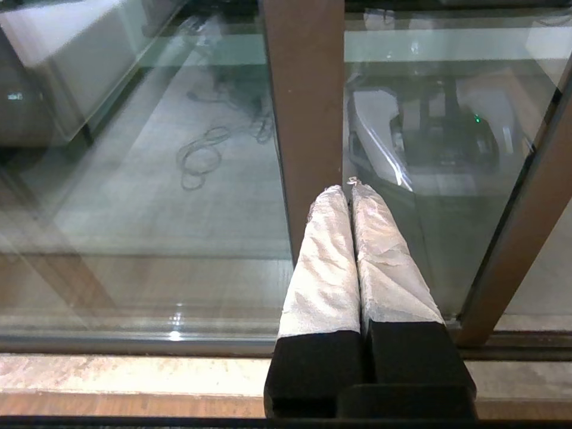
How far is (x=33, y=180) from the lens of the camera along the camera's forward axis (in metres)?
0.622

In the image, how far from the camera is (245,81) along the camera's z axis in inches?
18.43

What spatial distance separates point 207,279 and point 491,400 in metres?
0.717

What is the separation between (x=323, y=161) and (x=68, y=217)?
46.9 centimetres

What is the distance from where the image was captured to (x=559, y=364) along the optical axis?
2.917 feet

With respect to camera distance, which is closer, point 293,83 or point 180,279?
point 293,83

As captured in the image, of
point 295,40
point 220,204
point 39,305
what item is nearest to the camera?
point 295,40

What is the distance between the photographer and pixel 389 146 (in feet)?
1.789

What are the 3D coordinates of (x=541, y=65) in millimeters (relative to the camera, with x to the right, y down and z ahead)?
(311, -182, 443)

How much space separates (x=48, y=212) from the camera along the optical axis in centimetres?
68.0

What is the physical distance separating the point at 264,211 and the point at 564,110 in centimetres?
45.7

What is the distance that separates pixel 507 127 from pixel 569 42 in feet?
0.403

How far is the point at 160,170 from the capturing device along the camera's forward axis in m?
0.593

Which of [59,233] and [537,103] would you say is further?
[59,233]

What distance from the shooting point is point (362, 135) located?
53.2 cm

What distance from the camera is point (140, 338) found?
3.180ft

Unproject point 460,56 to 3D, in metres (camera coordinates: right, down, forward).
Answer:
(0.207, -0.187, 0.441)
